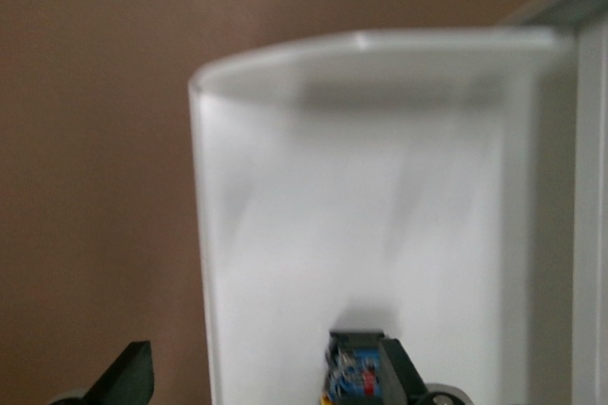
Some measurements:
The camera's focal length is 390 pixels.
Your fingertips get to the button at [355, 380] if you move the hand 1.9 inches right, 1.8 inches down and 1.9 inches forward.
